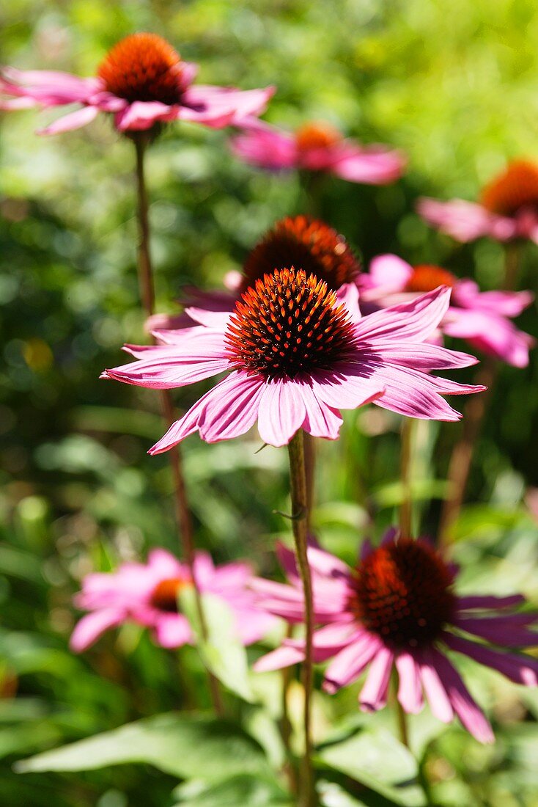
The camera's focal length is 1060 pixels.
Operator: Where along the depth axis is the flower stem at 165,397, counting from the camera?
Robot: 35.6 cm
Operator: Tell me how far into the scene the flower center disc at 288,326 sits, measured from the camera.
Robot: 28.6 cm
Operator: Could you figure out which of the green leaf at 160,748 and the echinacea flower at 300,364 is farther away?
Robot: the green leaf
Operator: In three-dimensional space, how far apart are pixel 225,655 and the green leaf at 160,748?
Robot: 3.7 cm
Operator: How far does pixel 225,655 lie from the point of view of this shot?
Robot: 36.1 cm
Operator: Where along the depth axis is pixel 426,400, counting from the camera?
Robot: 26.5 cm
